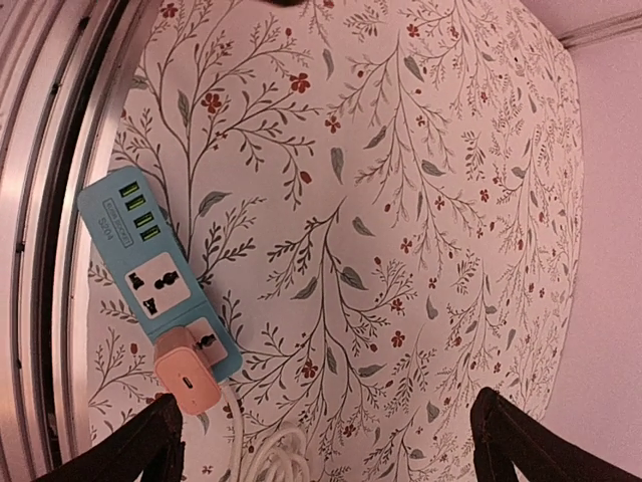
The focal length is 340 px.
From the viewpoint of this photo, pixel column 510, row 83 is 0.405 m away.
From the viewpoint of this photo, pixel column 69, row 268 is 0.201 m away.
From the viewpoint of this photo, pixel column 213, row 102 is 0.239 m away.
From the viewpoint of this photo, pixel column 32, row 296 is 0.185 m away.
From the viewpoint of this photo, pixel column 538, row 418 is 0.493 m away.
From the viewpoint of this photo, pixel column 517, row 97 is 0.411 m away.
